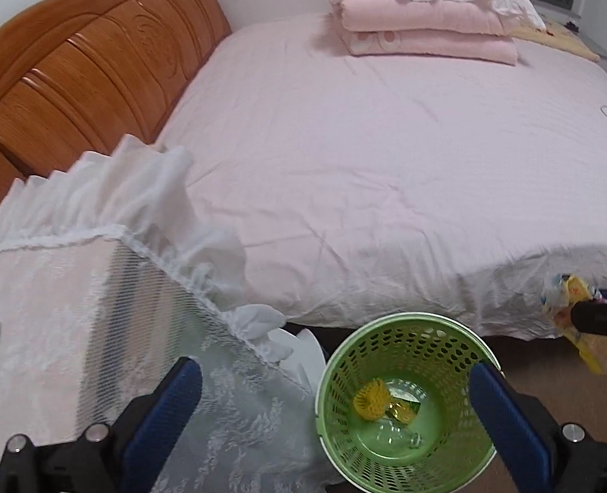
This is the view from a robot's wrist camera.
the camera and the green perforated waste basket at (x=402, y=433) more than 10 inches apart? -> Yes.
the camera and the wooden headboard at (x=88, y=65) more than 10 inches apart? -> Yes.
the camera and the wrapper at (x=568, y=306) more than 9 inches apart? -> No.
the camera and the pink sheet at (x=394, y=167) more than 20 inches apart? -> Yes.
